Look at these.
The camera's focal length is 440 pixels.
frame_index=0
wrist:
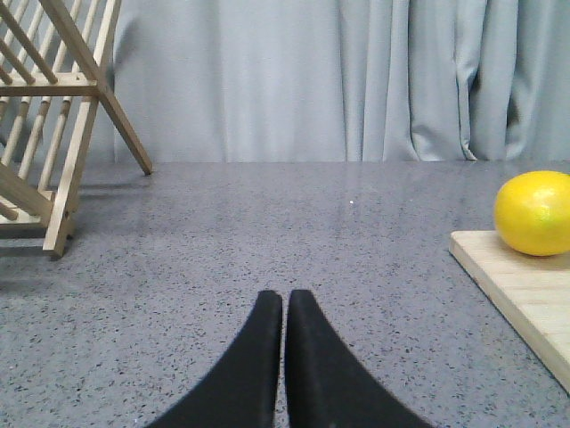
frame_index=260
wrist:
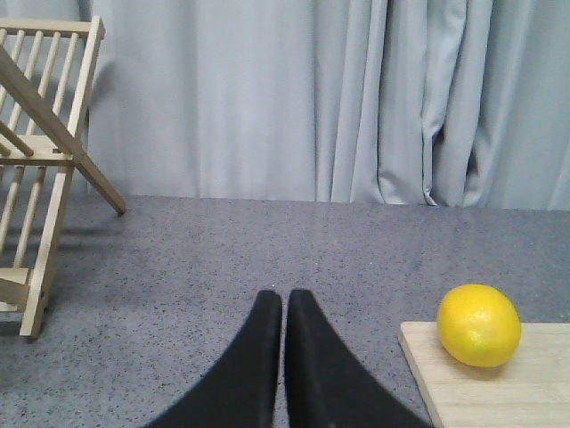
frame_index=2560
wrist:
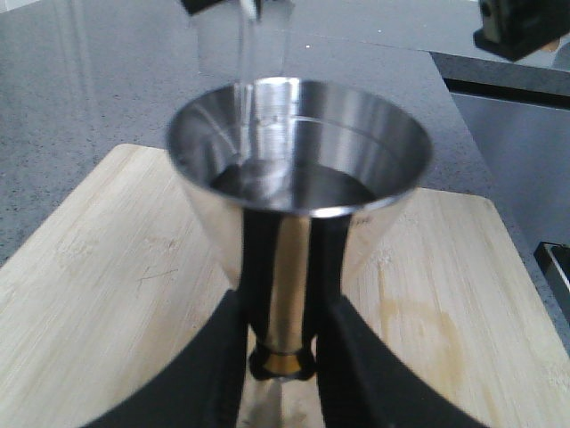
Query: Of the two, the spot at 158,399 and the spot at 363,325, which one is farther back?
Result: The spot at 363,325.
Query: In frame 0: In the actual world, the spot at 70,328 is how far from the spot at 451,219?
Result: 0.368 m.
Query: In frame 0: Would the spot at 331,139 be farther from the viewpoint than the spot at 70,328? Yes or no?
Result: Yes.
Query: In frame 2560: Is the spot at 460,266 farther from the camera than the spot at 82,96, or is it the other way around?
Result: The spot at 82,96.
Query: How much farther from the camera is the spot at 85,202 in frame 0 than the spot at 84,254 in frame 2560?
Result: 0.301 m.
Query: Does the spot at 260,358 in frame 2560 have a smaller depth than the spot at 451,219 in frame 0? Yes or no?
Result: Yes.
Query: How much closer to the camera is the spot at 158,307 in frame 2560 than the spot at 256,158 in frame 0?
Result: 0.509 m.
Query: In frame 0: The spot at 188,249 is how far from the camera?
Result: 0.404 m.
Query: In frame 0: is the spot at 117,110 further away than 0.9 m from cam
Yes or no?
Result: No.
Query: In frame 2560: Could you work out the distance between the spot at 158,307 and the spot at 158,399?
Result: 0.147 m.
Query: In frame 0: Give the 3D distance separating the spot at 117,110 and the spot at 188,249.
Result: 0.209 m.
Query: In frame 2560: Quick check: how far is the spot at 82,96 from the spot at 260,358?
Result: 0.401 m.
